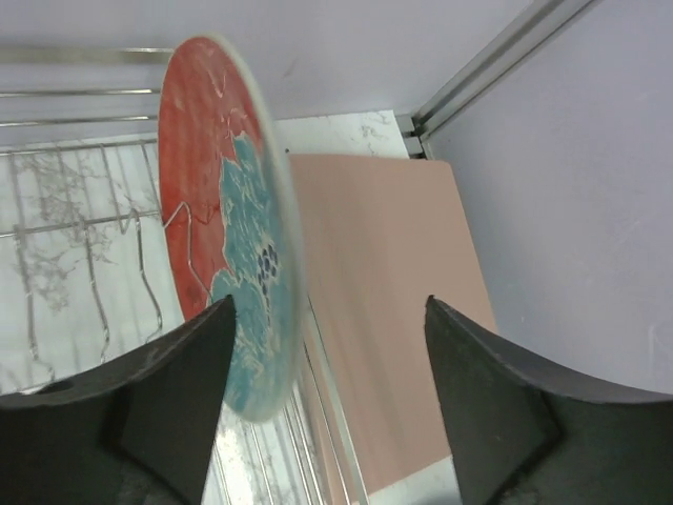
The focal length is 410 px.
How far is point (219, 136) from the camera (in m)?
0.228
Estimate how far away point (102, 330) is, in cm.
31.3
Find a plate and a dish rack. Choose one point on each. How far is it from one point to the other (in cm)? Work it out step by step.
Plate: pixel (223, 165), depth ≈ 23.4 cm
Dish rack: pixel (89, 295), depth ≈ 31.5 cm
Difference across the image ≈ 15.0 cm
Depth difference = 31.5 - 23.4 = 8.1 cm
Total distance = sqrt(difference across the image^2 + depth difference^2) = sqrt(15.0^2 + 8.1^2) = 17.0 cm
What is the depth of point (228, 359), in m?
0.142
